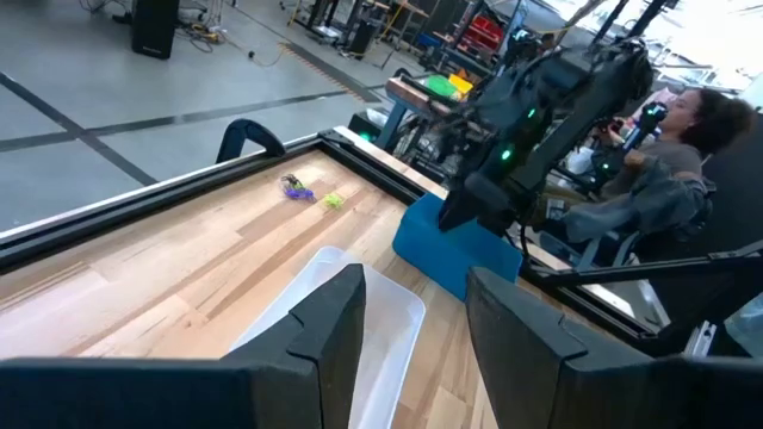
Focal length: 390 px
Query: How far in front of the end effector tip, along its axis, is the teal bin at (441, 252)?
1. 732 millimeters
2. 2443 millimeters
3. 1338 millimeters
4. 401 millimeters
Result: 4. 401 millimeters
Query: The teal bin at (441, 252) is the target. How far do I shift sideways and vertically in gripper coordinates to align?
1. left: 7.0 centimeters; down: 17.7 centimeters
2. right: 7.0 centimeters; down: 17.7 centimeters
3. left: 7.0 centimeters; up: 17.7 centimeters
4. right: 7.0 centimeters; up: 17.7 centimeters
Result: 2. right: 7.0 centimeters; down: 17.7 centimeters
